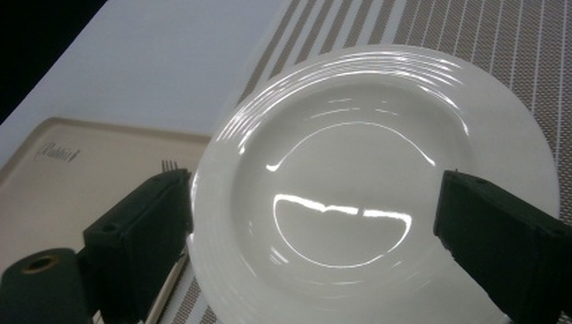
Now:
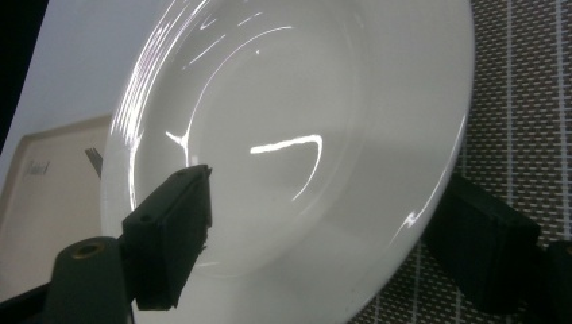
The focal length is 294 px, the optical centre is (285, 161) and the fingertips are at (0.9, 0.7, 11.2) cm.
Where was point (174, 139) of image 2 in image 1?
[267, 169]
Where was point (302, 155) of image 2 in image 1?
[391, 228]
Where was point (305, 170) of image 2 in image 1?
[387, 242]
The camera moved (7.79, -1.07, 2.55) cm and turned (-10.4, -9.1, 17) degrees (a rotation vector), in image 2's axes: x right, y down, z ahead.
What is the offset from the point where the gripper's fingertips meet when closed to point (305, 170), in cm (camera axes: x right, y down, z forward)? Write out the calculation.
Same point in image 1: (387, 242)
Lens distortion: small
Without the rotation = (387, 242) rotated by (10.4, 9.1, -17) degrees = (452, 150)
Disparity in x = 452 − 305 = 147 px
Pixels from centre = 452 − 285 = 167 px
Depth = (focal length × move right − pixels from centre × move ahead) / disparity = (294 × 7.79 − 167 × 2.55) / 147 = (2290.26 − 425.85) / 147 = 1864.41 / 147 = 12.7 cm
Right of the camera = (x − centre x) × depth / focal length = (305 − 285) × 12.7 / 294 = 0.9 cm
Down from the camera = (y − centre y) × depth / focal length = (170 − 161) × 12.7 / 294 = 0.4 cm
Offset = (right, down, depth) − fingertips = (0.9, 0.4, 12.7) − (0.9, 0.7, 11.2) = (0.0, -0.3, 1.5) cm
Between the fingers? maybe
